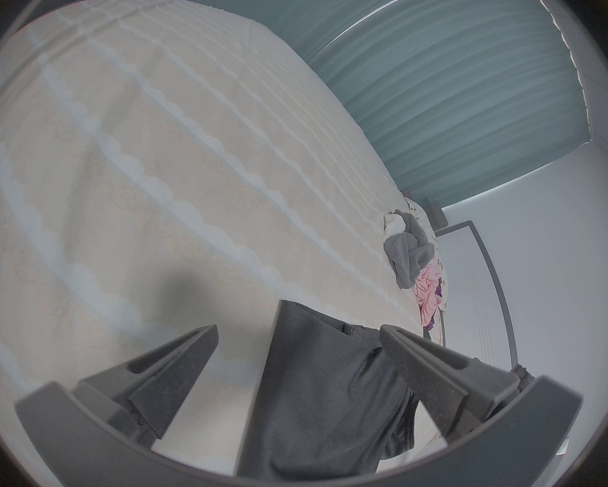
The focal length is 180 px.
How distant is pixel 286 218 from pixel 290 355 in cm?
13.1

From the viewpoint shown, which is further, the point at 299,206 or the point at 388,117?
the point at 388,117

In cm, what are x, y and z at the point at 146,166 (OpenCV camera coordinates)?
(-11.4, -5.6, 9.6)

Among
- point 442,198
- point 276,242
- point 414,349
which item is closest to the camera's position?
point 414,349

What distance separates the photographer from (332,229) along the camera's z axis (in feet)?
0.834

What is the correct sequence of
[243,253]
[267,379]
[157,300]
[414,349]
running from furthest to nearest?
[243,253]
[267,379]
[157,300]
[414,349]

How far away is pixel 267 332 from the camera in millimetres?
129

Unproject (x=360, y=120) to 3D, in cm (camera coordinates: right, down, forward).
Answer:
(43.8, -93.7, 116.0)

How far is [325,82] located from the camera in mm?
1003

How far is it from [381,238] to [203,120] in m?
0.413

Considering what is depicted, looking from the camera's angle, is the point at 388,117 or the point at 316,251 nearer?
the point at 316,251

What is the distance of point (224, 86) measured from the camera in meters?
0.182

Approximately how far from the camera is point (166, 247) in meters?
0.096

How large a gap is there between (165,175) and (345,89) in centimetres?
145.0

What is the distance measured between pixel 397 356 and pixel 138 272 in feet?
0.485

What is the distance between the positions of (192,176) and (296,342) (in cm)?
15.8

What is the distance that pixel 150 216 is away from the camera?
0.303ft

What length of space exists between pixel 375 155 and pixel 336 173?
2.573ft

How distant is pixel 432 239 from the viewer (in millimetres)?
932

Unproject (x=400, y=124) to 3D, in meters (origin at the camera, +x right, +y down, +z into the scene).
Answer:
(0.734, -0.895, 1.082)

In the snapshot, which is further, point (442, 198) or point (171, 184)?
point (442, 198)

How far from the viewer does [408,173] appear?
4.475 feet

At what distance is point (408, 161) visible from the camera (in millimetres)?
1282
